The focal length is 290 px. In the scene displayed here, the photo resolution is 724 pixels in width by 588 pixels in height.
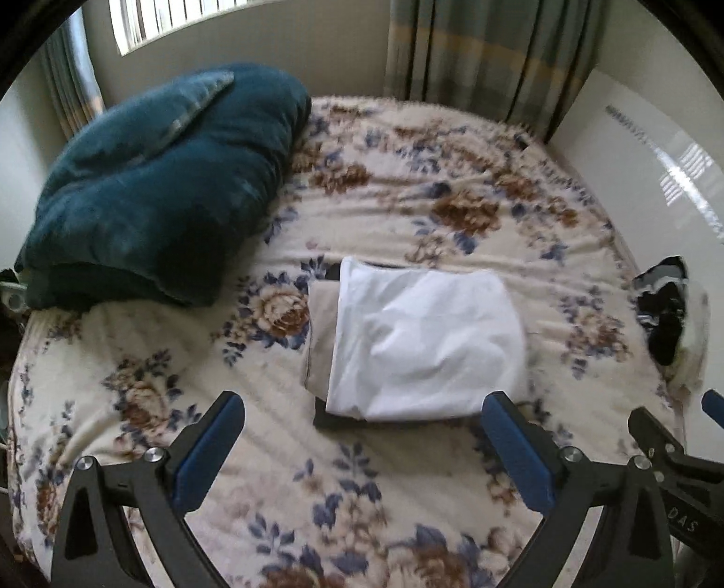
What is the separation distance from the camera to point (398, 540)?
271mm

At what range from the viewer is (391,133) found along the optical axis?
73.1cm

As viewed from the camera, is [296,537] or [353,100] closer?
[296,537]

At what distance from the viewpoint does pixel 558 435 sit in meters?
0.344

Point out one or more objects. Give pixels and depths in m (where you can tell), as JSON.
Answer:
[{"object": "glossy white wall", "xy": [665, 187]}, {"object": "floral bedspread", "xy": [312, 482], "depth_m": 0.313}, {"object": "window", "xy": [181, 13]}, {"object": "folded white garment", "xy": [426, 342], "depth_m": 0.327}, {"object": "big teal cushion", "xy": [157, 187], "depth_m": 0.327}]

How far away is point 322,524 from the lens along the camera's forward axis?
28.0cm

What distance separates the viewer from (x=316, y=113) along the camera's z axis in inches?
31.23

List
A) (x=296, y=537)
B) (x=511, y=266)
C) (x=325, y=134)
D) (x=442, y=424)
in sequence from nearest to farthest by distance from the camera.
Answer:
(x=296, y=537) < (x=442, y=424) < (x=511, y=266) < (x=325, y=134)

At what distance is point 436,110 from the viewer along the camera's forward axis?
870 millimetres

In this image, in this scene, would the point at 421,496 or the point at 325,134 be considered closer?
the point at 421,496

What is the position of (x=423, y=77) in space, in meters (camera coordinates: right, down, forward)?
(0.252, -0.907, 0.921)

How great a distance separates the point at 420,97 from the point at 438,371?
46.34 inches

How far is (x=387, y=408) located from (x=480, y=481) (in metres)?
0.202

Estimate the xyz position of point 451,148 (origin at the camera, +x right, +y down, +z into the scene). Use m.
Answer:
(0.252, -0.415, 0.710)

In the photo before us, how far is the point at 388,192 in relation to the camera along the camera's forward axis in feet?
1.928

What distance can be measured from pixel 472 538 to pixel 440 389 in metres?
0.248

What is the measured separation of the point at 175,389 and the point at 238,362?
119mm

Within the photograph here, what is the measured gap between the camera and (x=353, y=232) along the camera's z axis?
0.531m
